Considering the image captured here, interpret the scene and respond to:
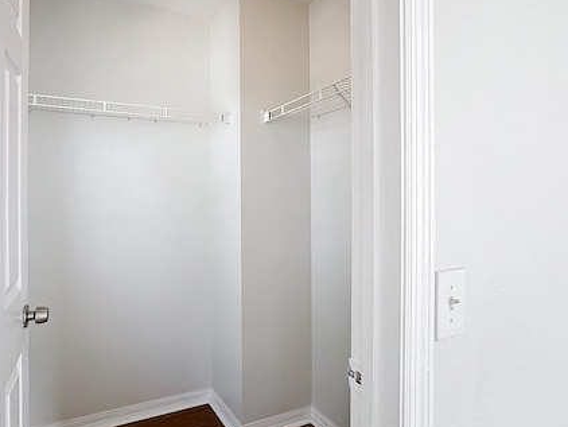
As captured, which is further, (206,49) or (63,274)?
(206,49)

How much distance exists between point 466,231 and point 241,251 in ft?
4.70

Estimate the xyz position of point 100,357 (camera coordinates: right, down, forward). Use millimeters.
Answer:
(-1038, 805, 2119)

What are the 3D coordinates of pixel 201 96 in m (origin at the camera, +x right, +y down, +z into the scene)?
(-0.52, -0.73, 2.35)

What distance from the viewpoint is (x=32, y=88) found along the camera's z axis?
6.09 feet

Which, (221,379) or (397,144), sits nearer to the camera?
(397,144)

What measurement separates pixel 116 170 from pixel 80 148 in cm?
22

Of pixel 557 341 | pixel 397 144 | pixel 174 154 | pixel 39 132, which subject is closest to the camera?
pixel 397 144

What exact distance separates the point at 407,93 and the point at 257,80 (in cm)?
158

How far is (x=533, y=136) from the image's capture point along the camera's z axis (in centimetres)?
85

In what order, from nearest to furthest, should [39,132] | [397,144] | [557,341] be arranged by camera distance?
[397,144] → [557,341] → [39,132]

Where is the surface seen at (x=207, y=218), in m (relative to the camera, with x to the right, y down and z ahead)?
(-0.49, 0.03, 2.40)

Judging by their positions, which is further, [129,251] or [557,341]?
[129,251]

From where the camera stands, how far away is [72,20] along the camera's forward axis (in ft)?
6.45

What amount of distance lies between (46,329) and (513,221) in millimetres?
2147

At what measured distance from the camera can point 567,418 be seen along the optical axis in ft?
3.18

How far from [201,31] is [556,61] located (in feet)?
6.58

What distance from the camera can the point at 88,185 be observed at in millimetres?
2034

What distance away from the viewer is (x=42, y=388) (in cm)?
197

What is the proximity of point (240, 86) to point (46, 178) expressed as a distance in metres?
1.14

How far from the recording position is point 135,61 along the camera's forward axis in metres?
2.14

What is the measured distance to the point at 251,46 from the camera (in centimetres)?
208

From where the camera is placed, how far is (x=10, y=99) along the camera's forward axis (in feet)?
2.91
